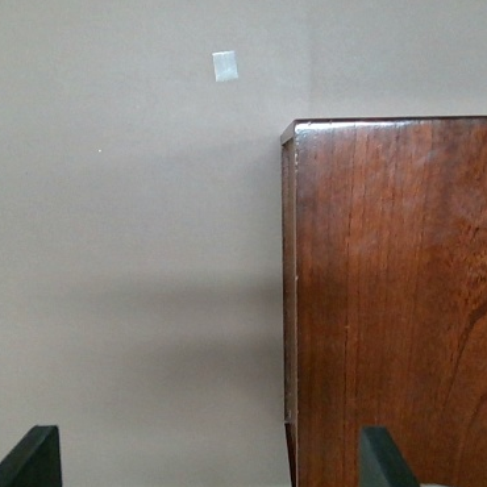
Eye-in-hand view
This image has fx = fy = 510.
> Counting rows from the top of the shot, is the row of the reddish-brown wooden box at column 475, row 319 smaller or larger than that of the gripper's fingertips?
Smaller
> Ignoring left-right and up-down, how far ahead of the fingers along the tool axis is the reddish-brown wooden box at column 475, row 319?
210 millimetres
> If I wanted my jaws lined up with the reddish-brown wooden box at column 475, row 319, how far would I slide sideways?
Right by 182 millimetres
